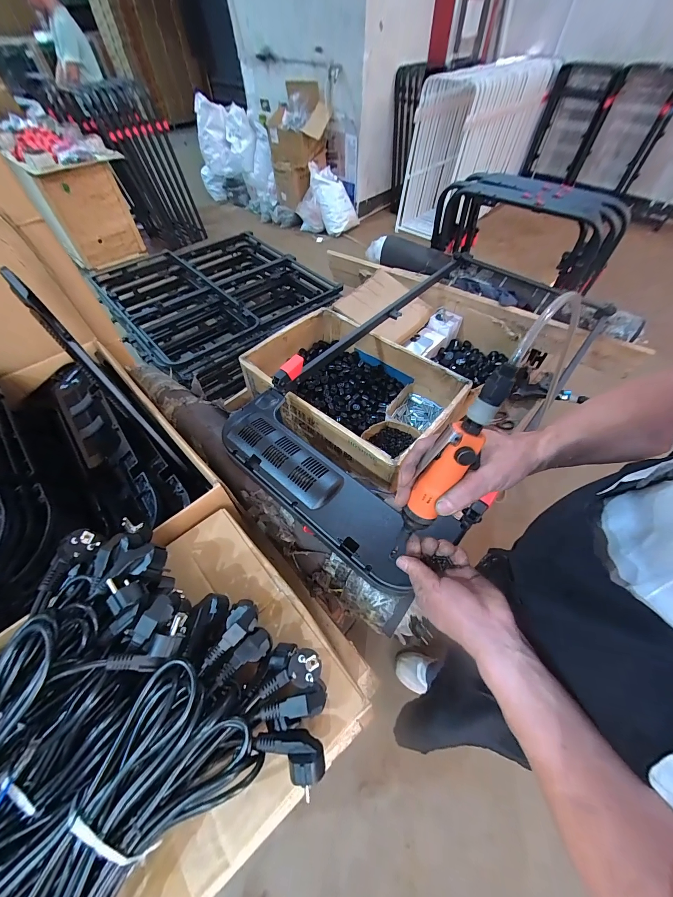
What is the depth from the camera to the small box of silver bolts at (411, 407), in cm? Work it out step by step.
Edge pixels: (392, 401), (431, 426)
Actual span parallel to the image plane ~ 13.0 cm
Span in pixels = sqrt((431 - 392)**2 + (426 - 401)**2) = 46 px
Focal length ~ 320 px
Depth = focal length * actual span / span in pixels = 320 * 13.0 / 46 = 90.4 cm
